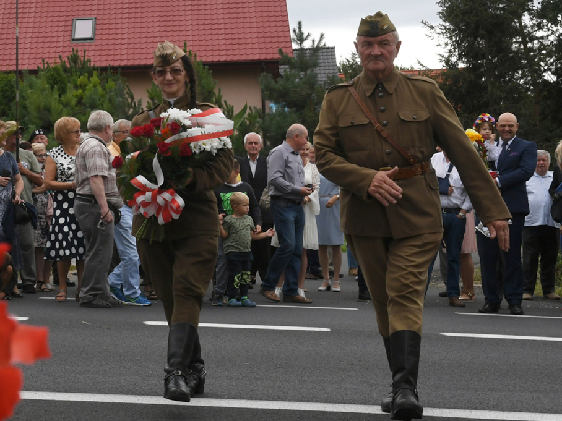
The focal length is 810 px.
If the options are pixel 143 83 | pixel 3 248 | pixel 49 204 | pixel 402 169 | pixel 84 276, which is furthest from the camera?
pixel 143 83

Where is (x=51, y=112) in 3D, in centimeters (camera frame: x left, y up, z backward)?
(482, 205, -1686)

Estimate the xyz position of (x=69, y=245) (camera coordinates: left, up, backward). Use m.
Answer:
(2.42, -0.40, -9.15)

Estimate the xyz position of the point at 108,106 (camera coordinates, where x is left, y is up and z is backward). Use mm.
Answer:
(3688, 2217, -17130)

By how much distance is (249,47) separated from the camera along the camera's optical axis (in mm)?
28267

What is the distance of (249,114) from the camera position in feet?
51.7

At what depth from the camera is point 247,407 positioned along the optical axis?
4.69 m

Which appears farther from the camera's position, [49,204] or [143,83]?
[143,83]

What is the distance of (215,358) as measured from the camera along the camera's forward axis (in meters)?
6.10

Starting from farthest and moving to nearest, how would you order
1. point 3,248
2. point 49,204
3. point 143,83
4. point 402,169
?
point 143,83, point 49,204, point 402,169, point 3,248

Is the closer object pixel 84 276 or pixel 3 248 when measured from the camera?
pixel 3 248

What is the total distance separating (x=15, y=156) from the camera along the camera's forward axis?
33.1 ft

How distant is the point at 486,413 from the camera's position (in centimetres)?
466

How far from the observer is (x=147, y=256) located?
4.86 metres

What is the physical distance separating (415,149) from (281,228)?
5415 millimetres

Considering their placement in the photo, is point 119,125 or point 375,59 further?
point 119,125

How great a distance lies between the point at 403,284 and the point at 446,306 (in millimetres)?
5815

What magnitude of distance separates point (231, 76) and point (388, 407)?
81.6 feet

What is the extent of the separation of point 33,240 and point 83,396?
5.56m

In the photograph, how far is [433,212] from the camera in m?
4.55

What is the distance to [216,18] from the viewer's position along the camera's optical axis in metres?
30.1

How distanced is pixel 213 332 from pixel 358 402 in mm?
2612

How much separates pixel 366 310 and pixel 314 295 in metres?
1.49
